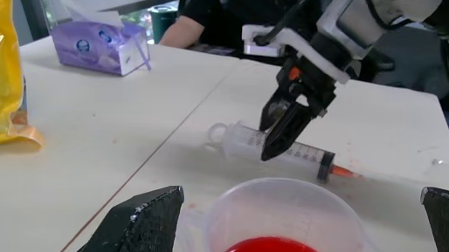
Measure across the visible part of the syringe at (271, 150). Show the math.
True span ≈ 18.3 cm
Endpoints: (209, 133), (352, 172)
Span in the image = √((352 - 209)² + (172 - 133)²) = 148 px
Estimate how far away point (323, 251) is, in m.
0.231
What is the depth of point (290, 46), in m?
0.317
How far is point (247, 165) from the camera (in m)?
0.390
